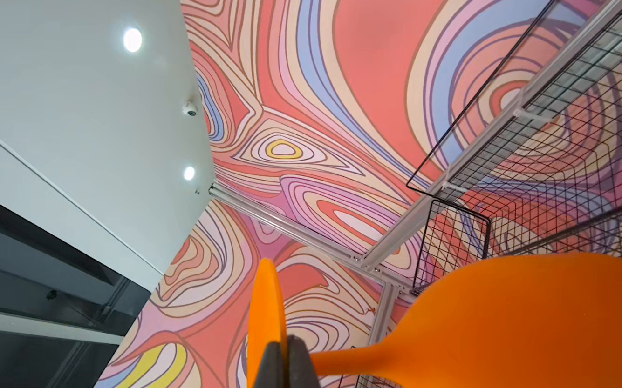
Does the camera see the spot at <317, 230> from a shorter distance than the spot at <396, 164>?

no

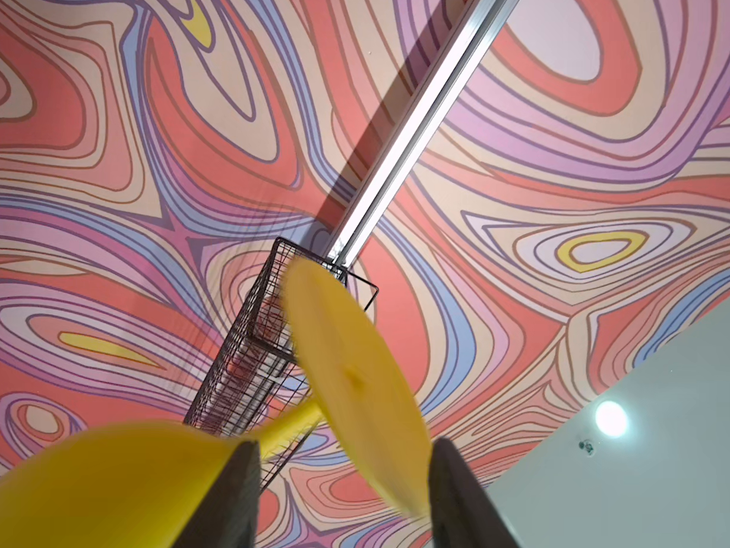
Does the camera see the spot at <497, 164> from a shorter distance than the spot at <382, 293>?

yes

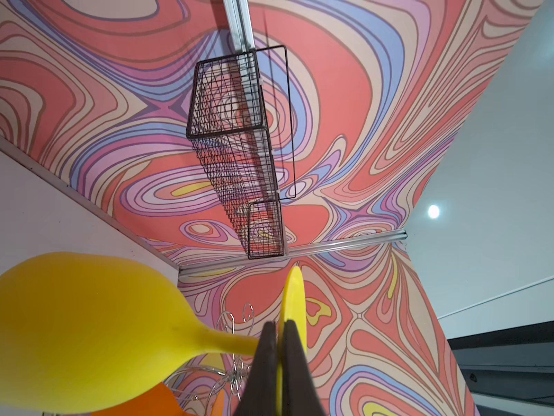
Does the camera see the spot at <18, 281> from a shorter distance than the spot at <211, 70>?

yes

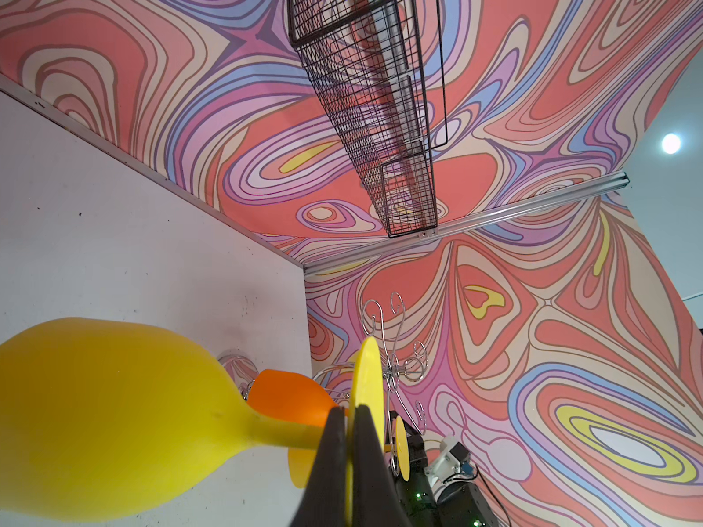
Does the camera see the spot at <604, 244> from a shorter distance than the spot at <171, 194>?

no

